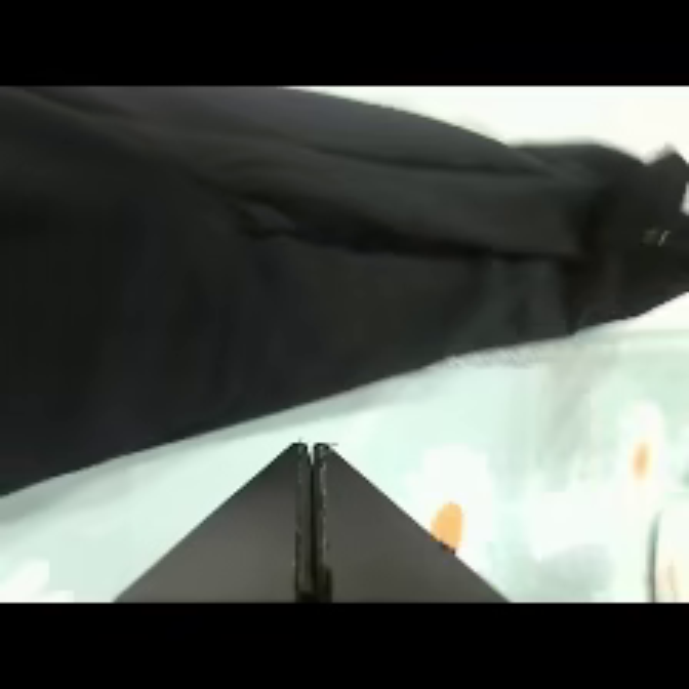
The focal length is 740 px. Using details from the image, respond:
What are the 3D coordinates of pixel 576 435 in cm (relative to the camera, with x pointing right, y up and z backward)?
(21.0, -6.5, -60.8)

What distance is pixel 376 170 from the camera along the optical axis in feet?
1.340

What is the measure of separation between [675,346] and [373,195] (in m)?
0.481

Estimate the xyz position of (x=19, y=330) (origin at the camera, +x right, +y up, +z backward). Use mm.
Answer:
(-114, 10, -281)

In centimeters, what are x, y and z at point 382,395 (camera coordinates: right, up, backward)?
(3.6, -2.3, -43.5)

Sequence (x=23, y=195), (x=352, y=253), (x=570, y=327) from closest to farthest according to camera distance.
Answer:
(x=23, y=195), (x=352, y=253), (x=570, y=327)

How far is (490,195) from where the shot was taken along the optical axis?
0.468m

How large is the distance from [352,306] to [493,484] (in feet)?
0.665

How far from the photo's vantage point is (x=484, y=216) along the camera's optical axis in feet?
1.517

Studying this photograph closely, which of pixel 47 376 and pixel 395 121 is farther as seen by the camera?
pixel 395 121

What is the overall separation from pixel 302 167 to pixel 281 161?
0.54 inches

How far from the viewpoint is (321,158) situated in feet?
1.251

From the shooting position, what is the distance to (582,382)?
611 mm

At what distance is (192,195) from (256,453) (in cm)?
13.0

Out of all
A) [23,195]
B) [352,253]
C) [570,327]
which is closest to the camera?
[23,195]

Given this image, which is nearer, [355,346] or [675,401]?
[355,346]

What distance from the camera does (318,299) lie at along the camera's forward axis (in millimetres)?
380

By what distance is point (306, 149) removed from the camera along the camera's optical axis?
0.376 m

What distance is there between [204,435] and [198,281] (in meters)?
0.073

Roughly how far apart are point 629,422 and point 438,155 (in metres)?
0.364

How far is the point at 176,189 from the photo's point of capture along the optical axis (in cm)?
32.2

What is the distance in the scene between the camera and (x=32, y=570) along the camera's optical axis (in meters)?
0.292

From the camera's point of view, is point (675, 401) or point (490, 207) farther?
point (675, 401)
